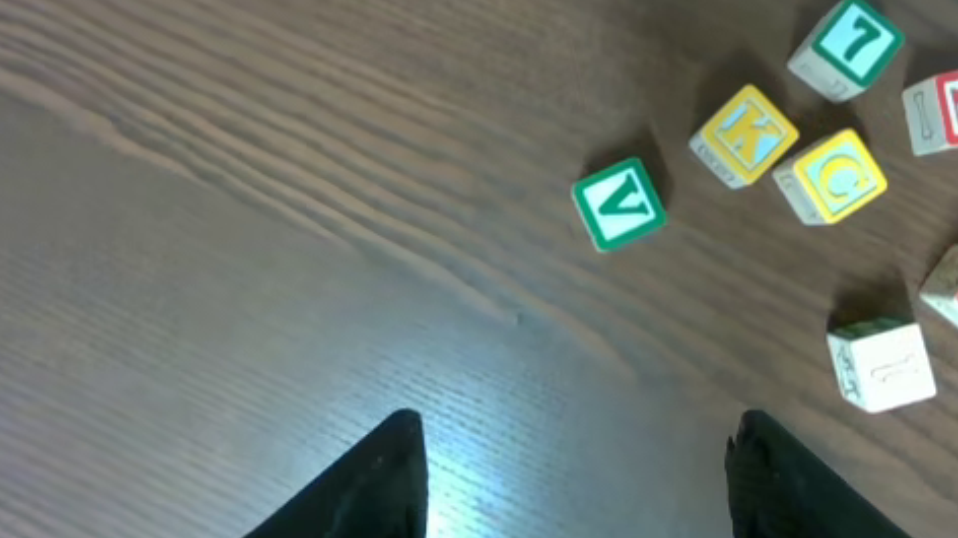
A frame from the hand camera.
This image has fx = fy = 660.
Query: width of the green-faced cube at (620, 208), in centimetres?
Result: 3.0 cm
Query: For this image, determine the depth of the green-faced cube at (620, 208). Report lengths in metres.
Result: 0.267 m
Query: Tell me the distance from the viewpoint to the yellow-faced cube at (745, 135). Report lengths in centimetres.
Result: 26.8 cm
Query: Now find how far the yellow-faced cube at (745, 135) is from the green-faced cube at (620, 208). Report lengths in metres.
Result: 0.059 m
